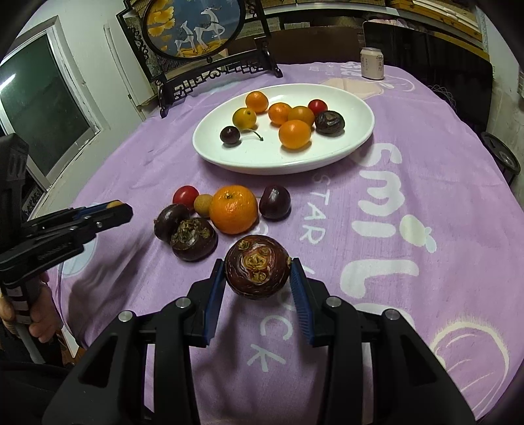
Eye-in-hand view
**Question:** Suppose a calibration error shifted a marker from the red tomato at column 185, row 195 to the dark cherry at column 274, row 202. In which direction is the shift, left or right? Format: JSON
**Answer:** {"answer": "right"}

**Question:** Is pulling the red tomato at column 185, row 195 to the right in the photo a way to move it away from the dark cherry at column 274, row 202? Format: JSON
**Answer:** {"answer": "no"}

